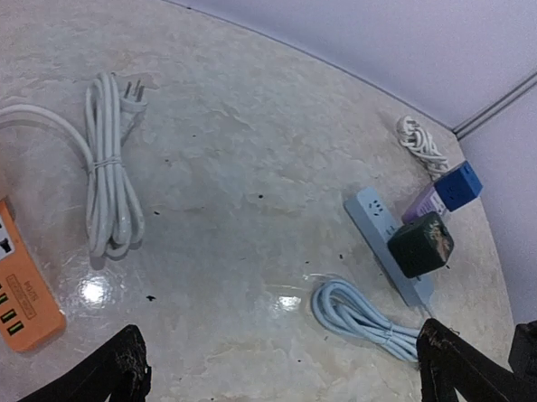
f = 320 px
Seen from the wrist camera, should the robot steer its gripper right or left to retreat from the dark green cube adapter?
left
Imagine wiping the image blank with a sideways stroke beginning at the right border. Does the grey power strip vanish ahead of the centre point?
yes
